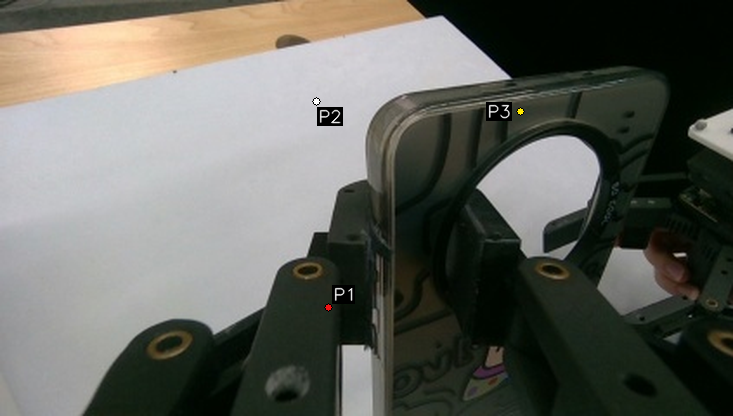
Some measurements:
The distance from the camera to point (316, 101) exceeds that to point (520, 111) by 28.9 centimetres.
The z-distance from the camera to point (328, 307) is 6.3 centimetres.
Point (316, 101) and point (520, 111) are 31.2 centimetres apart.
